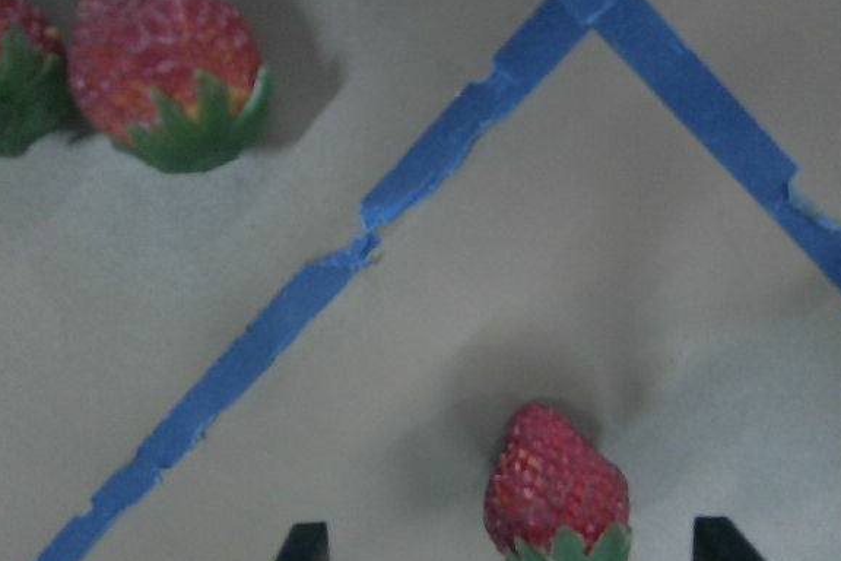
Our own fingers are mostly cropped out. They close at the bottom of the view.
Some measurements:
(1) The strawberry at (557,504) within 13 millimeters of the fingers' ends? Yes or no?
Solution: no
